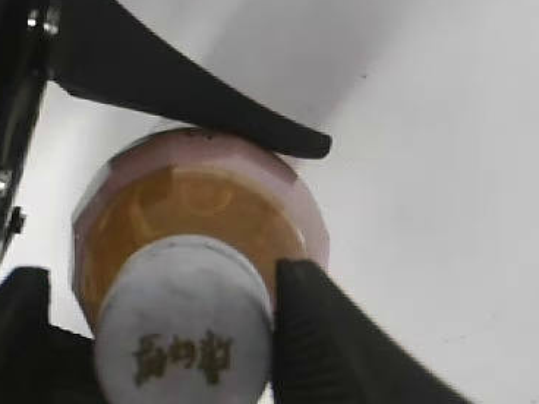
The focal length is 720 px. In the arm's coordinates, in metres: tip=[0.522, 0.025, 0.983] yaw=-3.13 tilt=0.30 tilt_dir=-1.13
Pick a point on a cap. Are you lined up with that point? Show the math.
Cap: pixel (182, 352)
Going straight down, the gripper lands at: (163, 317)
Offset right in the image ≈ 0.004 m
Offset up in the image ≈ -0.004 m
Image right, in the arm's axes = (cos(yaw), sin(yaw)) = (cos(-3.13), sin(-3.13)) = (-1.000, -0.012)
Image up, in the arm's axes = (-sin(yaw), cos(yaw)) = (0.012, -1.000)
Move = offset right · image right + offset up · image up = 0.004 · (-1.000, -0.012) + (-0.004) · (0.012, -1.000) = (-0.004, 0.004) m
New position = tip + move = (0.522, 0.025) + (-0.004, 0.004) = (0.518, 0.029) m
Length of the move = √((-0.004)² + 0.004²) = 0.006 m
Lined up (within 0.02 m)? 0.006 < 0.02, so yes
